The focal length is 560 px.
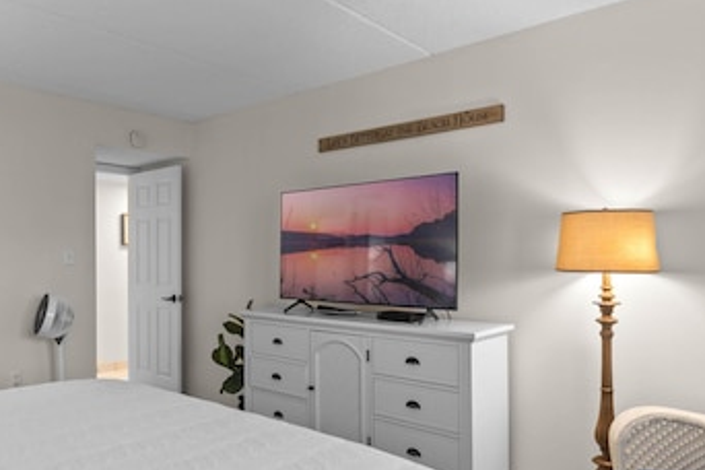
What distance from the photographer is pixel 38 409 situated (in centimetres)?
189

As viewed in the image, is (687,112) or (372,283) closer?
(687,112)

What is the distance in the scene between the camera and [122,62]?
10.4 feet

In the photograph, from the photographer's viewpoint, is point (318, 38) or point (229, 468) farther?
point (318, 38)

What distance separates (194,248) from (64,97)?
1.55m

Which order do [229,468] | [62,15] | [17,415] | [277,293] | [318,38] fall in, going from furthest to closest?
1. [277,293]
2. [318,38]
3. [62,15]
4. [17,415]
5. [229,468]

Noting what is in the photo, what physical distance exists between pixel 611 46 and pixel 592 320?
1.29m

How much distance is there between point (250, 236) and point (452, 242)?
1.75 m

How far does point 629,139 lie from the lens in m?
2.85

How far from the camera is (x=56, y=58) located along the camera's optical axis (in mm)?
3035

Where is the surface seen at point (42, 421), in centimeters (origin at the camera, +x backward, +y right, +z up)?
(-175, -108, -65)

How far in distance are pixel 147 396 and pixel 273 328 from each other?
1.34 meters

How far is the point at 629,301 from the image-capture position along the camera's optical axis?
111 inches

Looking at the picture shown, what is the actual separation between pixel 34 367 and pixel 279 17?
2752 mm

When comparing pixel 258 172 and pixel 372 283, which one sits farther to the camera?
pixel 258 172

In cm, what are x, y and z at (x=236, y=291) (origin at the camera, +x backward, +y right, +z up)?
(-427, -94, -45)

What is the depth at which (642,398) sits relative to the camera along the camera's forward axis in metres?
2.78

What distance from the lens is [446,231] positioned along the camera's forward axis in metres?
3.07

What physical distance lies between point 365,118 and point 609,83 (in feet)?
4.45

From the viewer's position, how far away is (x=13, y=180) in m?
3.40

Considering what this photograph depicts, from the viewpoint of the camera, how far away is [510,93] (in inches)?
125

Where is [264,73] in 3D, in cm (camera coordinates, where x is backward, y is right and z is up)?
(-351, -58, 102)

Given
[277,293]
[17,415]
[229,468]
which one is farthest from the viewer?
[277,293]
